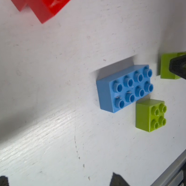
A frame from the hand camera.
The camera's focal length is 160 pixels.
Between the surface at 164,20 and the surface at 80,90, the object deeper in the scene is the surface at 164,20.
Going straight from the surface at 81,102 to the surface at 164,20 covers 159 mm.
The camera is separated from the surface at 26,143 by 127 mm.
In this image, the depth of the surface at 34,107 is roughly 127 mm.
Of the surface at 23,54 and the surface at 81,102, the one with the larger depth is the surface at 81,102.
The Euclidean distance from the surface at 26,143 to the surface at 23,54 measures 71 mm.
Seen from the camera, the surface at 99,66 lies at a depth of 168 mm.
